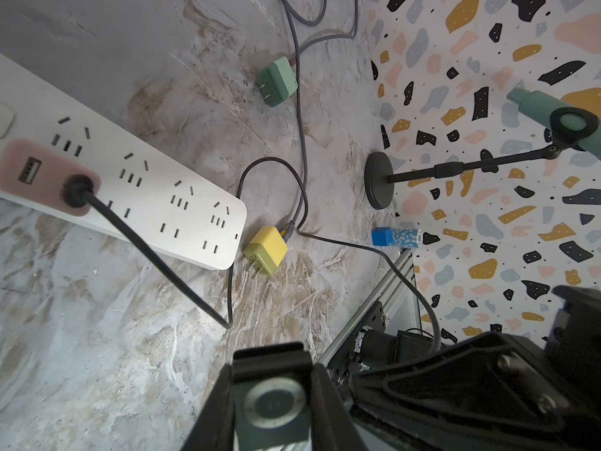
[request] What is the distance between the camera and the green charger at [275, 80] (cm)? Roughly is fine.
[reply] 31
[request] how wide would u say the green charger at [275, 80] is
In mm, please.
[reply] 50
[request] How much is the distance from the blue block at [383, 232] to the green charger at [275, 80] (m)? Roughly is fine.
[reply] 0.37
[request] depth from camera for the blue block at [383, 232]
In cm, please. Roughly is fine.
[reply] 54
